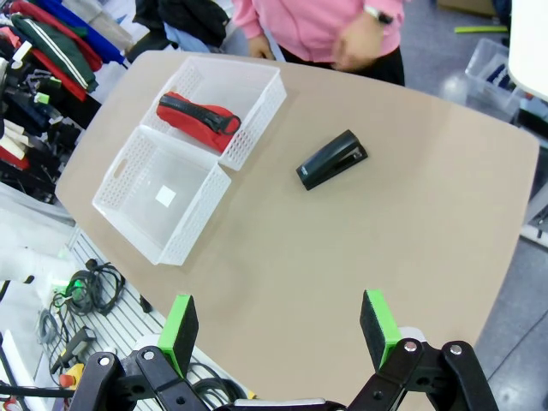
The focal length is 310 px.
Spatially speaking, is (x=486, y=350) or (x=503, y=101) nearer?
(x=486, y=350)

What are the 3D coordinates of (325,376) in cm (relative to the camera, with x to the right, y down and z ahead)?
(7.6, 24.4, 41.2)

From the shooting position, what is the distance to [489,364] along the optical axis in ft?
3.29

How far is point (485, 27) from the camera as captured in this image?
1437mm

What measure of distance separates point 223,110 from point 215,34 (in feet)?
6.34

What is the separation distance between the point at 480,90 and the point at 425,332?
1.48 meters

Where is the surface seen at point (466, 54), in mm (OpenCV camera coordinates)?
(1152, -944, 1449)

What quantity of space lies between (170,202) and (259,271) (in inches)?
10.35

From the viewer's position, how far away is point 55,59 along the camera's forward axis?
4.322 ft

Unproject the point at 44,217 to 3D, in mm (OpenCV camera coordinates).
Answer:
(-1689, 42, 1851)

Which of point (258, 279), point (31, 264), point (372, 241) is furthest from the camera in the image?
point (31, 264)

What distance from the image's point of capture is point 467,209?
16.20 inches

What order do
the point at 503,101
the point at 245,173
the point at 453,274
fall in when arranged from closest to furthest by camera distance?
the point at 453,274, the point at 245,173, the point at 503,101

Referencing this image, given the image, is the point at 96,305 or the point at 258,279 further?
the point at 96,305

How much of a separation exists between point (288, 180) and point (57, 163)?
3.08 m

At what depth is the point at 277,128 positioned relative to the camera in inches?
23.43

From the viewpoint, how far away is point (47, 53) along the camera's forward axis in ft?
4.18

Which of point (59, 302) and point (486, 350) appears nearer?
point (59, 302)

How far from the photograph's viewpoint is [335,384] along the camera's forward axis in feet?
1.32

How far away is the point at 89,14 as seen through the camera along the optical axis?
2163mm

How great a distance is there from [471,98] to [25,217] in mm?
2805

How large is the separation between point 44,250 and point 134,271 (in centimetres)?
168.8

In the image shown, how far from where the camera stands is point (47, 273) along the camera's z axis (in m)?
0.79
